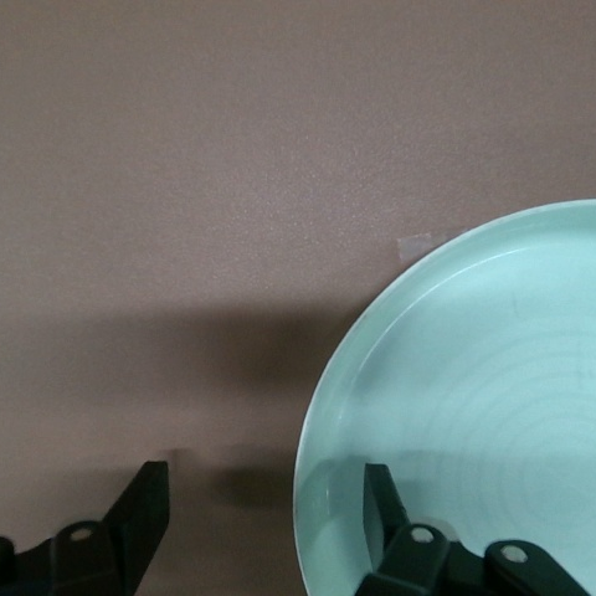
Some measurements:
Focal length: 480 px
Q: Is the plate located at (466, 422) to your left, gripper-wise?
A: no
